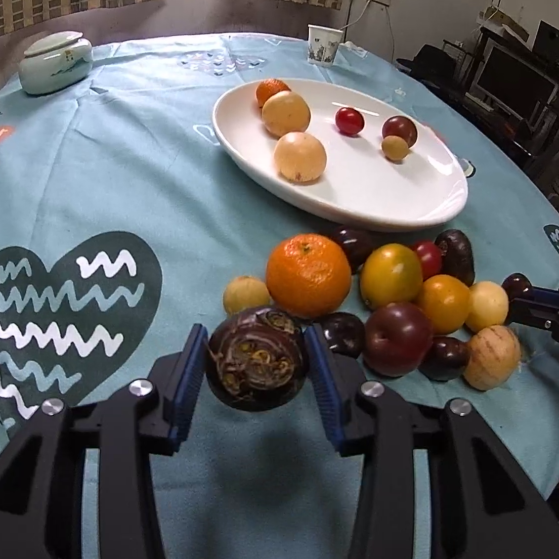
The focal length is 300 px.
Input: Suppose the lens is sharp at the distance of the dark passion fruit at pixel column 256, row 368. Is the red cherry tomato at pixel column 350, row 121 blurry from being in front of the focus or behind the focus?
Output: Behind the focus.
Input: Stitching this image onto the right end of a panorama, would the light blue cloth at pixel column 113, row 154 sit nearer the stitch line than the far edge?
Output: Yes.
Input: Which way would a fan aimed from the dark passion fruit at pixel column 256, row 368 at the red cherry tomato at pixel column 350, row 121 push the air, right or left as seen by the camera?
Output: Right.
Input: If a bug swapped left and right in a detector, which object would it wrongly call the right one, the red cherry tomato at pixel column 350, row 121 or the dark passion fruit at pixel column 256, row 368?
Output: The dark passion fruit.
